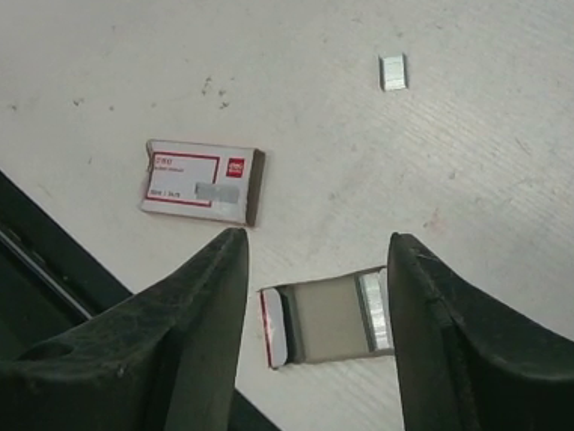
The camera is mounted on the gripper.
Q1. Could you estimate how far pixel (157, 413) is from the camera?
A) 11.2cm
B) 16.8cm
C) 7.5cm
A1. C) 7.5cm

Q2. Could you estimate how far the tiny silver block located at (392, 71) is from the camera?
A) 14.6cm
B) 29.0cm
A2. B) 29.0cm

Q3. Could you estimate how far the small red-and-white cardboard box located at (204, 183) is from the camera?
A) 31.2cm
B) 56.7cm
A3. A) 31.2cm

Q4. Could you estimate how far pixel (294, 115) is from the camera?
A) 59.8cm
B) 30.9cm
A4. B) 30.9cm

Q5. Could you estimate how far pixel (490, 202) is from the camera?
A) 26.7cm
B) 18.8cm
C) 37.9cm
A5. A) 26.7cm

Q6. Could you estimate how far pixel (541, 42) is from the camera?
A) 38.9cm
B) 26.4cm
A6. B) 26.4cm

